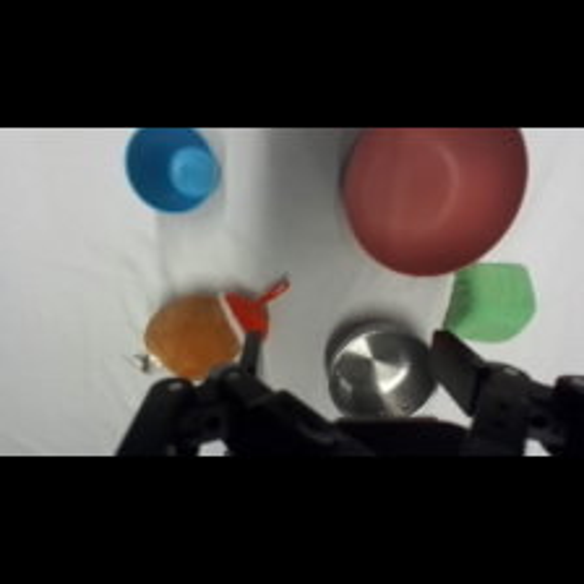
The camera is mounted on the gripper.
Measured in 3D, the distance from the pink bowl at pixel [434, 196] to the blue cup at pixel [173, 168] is 298 mm.
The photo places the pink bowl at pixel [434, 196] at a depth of 364 mm.
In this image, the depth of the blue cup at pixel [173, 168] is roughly 350 mm.
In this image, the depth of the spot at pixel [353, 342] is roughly 386 mm.
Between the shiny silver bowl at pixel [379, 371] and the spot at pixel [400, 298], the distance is 100 mm.
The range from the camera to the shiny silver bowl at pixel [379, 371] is 416 mm.
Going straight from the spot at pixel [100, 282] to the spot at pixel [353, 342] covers 321 mm.
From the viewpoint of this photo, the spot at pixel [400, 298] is 405 mm away.
